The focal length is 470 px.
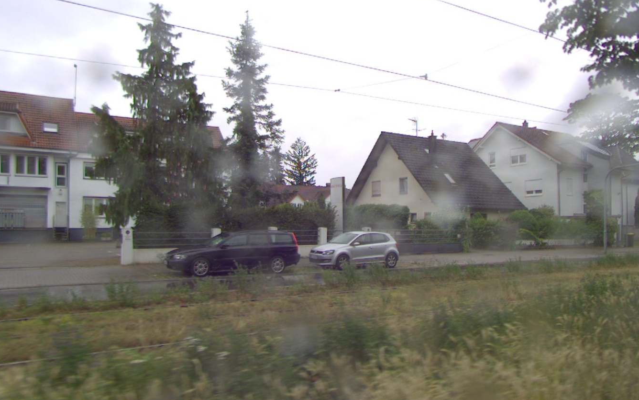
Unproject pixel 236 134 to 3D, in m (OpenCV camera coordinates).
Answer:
(-4.22, -3.17, 23.90)

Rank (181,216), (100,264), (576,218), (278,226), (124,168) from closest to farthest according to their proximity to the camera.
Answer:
(100,264)
(124,168)
(181,216)
(278,226)
(576,218)

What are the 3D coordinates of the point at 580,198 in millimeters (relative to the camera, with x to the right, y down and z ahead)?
(23967, -139, 44088)

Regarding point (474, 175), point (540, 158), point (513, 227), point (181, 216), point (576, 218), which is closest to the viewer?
point (181, 216)

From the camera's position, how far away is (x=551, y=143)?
4491cm

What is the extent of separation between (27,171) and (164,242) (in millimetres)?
25662

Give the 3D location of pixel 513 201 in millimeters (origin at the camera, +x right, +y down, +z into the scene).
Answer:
(15779, 144, 38749)

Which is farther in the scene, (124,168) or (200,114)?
(200,114)

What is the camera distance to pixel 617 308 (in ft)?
18.5

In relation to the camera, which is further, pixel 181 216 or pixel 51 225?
pixel 51 225

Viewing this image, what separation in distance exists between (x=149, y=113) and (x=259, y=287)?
41.9ft

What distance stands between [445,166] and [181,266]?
92.5 feet

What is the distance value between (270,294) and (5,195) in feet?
121

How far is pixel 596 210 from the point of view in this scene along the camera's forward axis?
3602cm

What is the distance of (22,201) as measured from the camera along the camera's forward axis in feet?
125

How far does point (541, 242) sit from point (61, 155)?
126 ft

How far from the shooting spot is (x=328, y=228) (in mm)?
24387

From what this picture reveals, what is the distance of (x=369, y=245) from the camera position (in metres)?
19.0

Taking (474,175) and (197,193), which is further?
(474,175)

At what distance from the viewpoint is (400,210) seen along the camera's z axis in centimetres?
3329

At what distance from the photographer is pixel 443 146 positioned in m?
41.6

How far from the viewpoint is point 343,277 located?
1210 centimetres

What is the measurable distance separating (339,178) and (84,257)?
42.3ft
